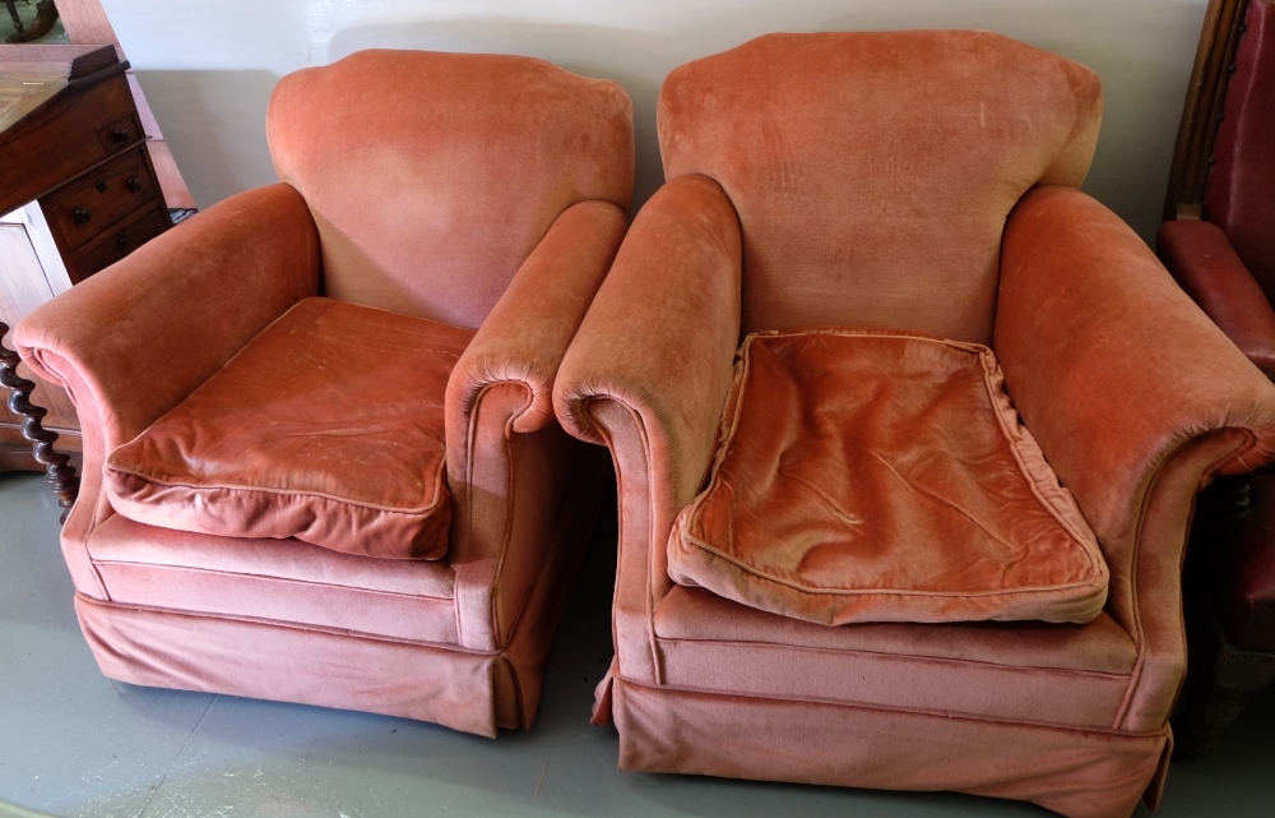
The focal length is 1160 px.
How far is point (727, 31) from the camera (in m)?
2.054
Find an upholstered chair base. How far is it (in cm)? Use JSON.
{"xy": [355, 654], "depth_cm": 168.2}
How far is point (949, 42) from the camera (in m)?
1.815
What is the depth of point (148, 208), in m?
2.271
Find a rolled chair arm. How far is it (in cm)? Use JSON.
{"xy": [657, 382], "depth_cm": 142.5}
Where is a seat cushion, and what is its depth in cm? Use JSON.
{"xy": [882, 490], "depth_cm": 155.4}
